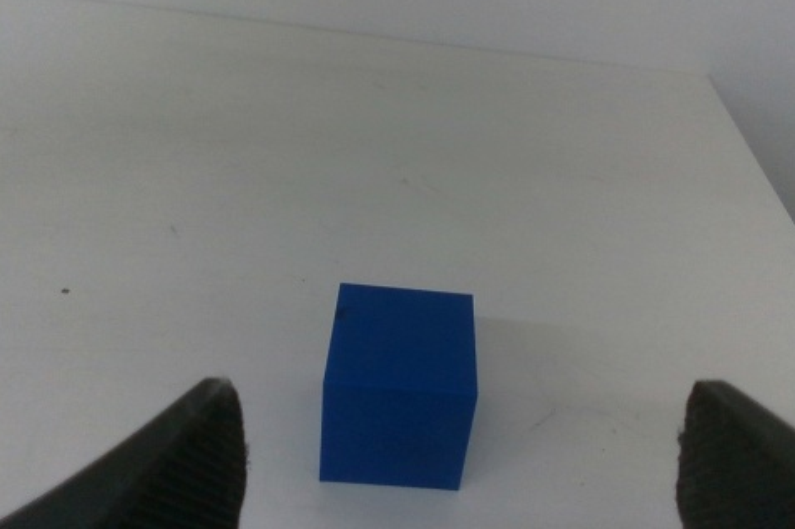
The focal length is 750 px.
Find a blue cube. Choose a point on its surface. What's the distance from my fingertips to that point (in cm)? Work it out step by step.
Where the fingertips would meet: at (462, 435), depth ≈ 11.9 cm
Blue cube: at (399, 382), depth ≈ 23.9 cm
Forward = object depth - fingertip depth = 23.9 - 11.9 = 12.0 cm
Right of the fingertips ≈ -1.3 cm
Down from the fingertips ≈ 1.6 cm
Total distance = √(forward² + right² + down²) = √(12.0² + (-1.3)² + 1.6²) = 12.2 cm
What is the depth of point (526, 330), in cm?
34.5
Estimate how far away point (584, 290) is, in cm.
37.4
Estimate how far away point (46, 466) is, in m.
0.26
